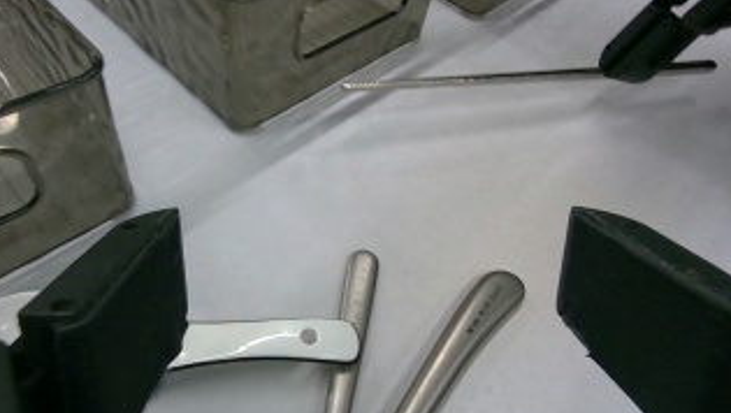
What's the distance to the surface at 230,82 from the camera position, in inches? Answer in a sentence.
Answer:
The distance between the lens and the surface at 230,82 is 8.9in.
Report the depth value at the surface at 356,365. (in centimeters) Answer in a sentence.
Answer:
The distance from the camera to the surface at 356,365 is 18.9cm.
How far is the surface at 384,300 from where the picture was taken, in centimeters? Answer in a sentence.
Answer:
The distance from the camera to the surface at 384,300 is 21.1cm.
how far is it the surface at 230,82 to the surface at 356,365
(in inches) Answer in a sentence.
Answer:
The 3D distance between the surface at 230,82 and the surface at 356,365 comes to 5.3in.
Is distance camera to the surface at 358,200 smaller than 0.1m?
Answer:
no
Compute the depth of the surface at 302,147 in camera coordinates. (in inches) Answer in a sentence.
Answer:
The surface at 302,147 has a depth from the camera of 10.0in.
